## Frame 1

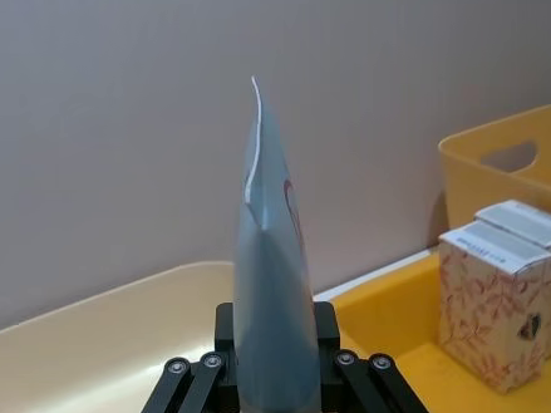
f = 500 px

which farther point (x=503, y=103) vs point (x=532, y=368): Point (x=503, y=103)
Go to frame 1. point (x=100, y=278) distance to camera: 38.7cm
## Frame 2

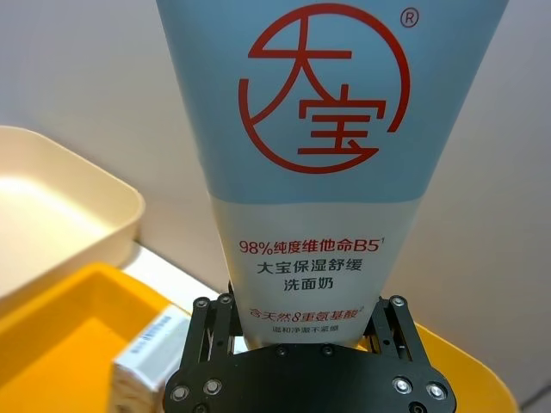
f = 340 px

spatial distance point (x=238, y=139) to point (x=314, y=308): 6.5cm
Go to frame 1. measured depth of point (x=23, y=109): 32.8cm
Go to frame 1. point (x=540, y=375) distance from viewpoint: 33.7cm
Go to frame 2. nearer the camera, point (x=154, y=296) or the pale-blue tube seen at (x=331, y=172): The pale-blue tube seen at (x=331, y=172)
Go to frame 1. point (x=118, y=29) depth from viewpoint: 33.9cm
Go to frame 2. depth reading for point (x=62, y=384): 28.6cm
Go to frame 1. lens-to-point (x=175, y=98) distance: 37.0cm
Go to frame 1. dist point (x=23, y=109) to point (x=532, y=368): 38.4cm
